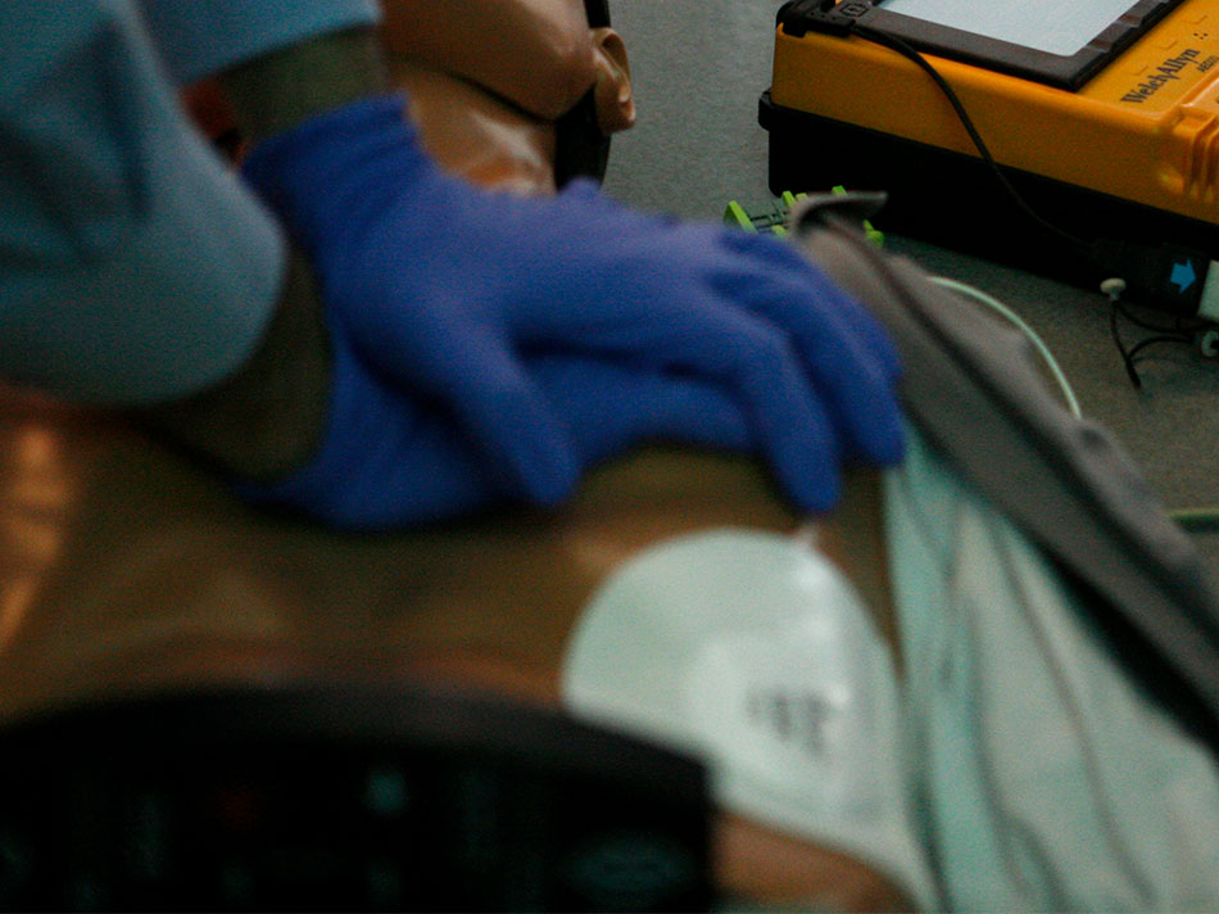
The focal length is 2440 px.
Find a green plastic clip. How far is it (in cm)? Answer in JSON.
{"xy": [779, 217], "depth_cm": 93.7}
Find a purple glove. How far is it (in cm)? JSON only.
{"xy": [551, 333], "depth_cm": 66.7}
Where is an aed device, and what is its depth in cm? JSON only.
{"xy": [1120, 76], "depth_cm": 92.2}
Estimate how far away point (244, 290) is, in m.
0.625
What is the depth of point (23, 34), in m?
0.577
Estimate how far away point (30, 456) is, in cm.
65.6
